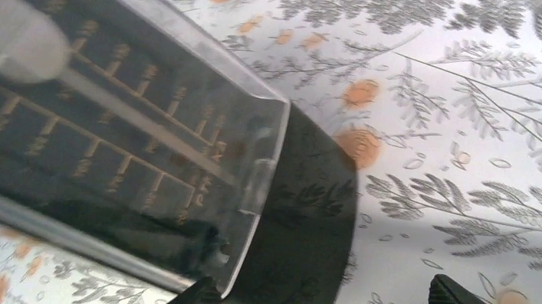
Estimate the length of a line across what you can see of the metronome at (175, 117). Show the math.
Physical span ≈ 8.1 cm
Edge pixels: (115, 267), (208, 35)
Apparent span = sqrt((208 - 115)^2 + (267 - 35)^2) = 250 px
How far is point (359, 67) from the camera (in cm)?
20.9
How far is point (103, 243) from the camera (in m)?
0.085
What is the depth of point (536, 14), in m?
0.178
